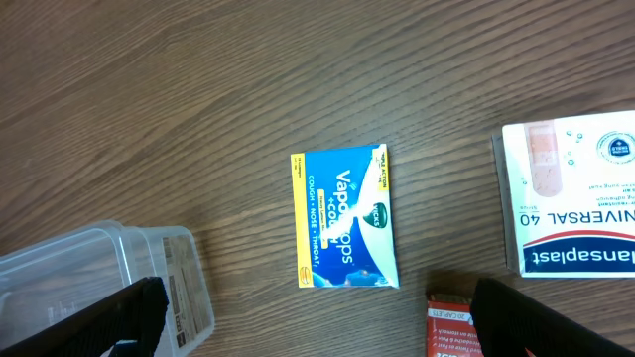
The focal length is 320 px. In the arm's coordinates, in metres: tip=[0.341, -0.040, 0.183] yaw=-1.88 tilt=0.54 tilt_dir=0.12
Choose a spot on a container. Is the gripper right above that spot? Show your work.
Container: pixel (61, 274)
Where the gripper would land: (364, 233)
Error right in the picture ≈ -0.353 m
Error up in the picture ≈ -0.065 m
Picture right, in the arm's axes = (cos(yaw), sin(yaw)) = (cos(-1.88), sin(-1.88)) = (-0.304, -0.953)
Picture up, in the arm's axes = (-sin(yaw), cos(yaw)) = (0.953, -0.304)
Move = error right · picture right + error up · picture up = -0.353 · (-0.304, -0.953) + (-0.065) · (0.953, -0.304) = (0.045, 0.356) m
Goal = tip + move = (0.341, -0.040) + (0.045, 0.356) = (0.386, 0.316) m
Distance to move = √(0.045² + 0.356²) = 0.359 m
Lined up (within 0.02 m)? 0.359 ≥ 0.02, so no
